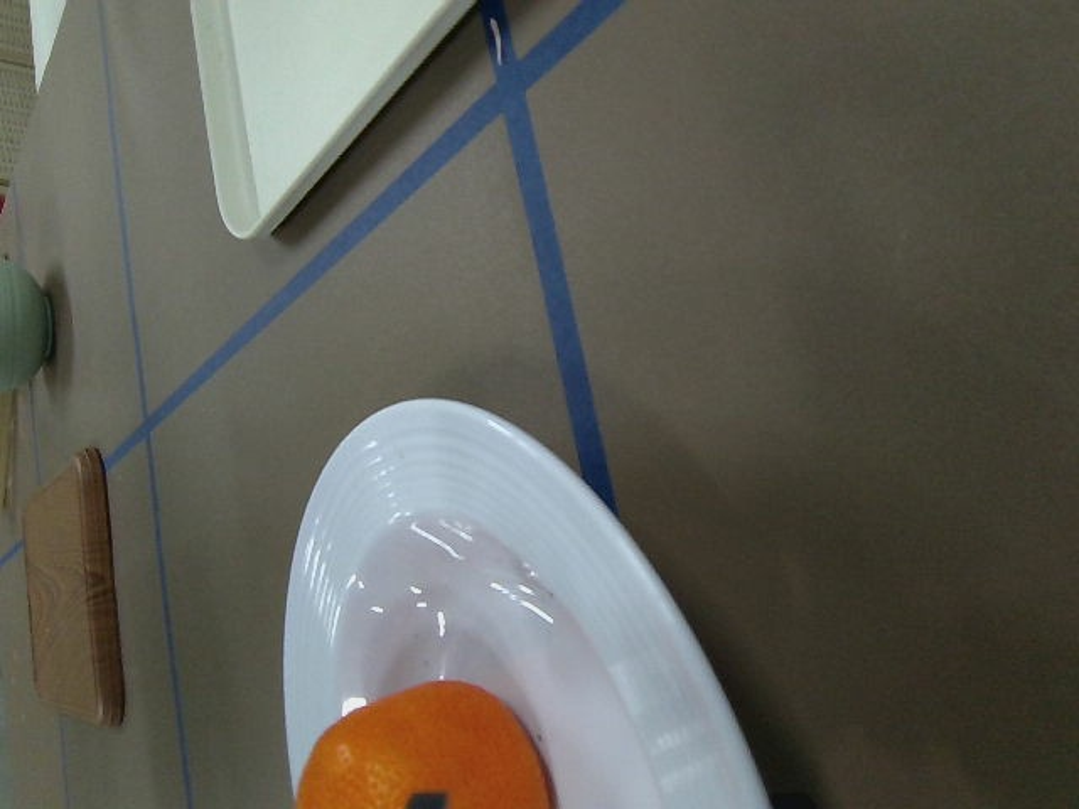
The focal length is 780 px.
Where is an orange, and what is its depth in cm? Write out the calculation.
Position in the image: (444, 742)
Endpoints: (316, 744), (531, 744)
Apparent span = 531 - 316 = 215 px
Real span ≈ 5.4 cm
Distance from the camera = focal length · real span / apparent span = 780 · 5.4 / 215 = 19.6 cm
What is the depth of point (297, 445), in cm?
34.6
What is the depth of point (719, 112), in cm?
17.7
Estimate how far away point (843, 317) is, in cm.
15.7
